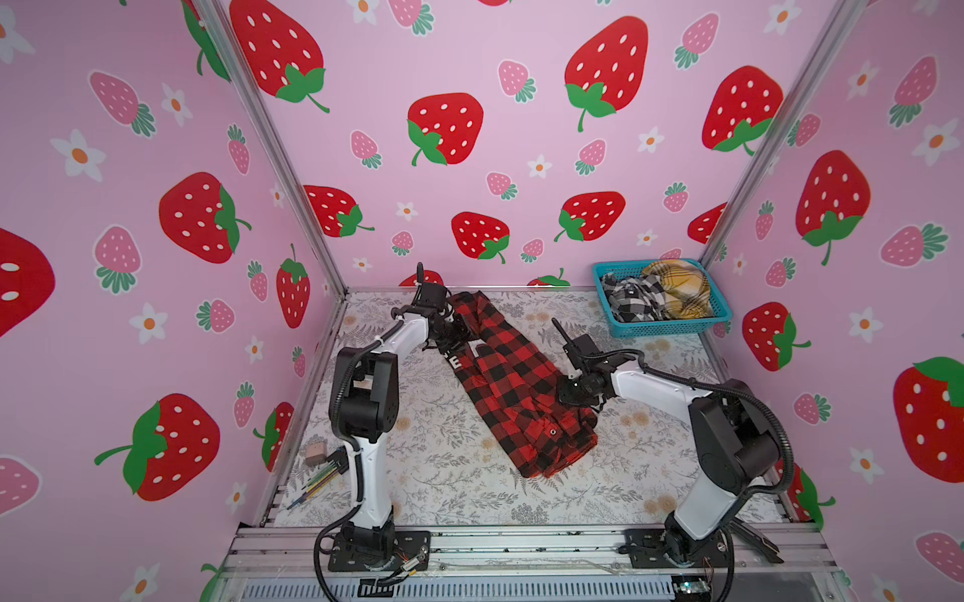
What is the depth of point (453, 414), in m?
0.956
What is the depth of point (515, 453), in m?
0.871
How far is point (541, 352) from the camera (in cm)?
106.5
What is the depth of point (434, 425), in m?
0.930
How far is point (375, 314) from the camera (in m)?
1.167
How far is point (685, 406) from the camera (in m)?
0.523
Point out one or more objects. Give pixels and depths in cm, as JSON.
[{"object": "teal plastic laundry basket", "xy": [641, 297], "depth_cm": 108.6}, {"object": "bundle of coloured wires", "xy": [318, 483], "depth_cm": 82.9}, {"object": "aluminium base rail", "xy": [259, 564], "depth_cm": 74.1}, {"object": "yellow plaid shirt", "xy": [686, 289], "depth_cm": 108.8}, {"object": "small brown block", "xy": [315, 452], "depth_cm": 86.4}, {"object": "black white plaid shirt", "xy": [631, 299], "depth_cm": 107.1}]
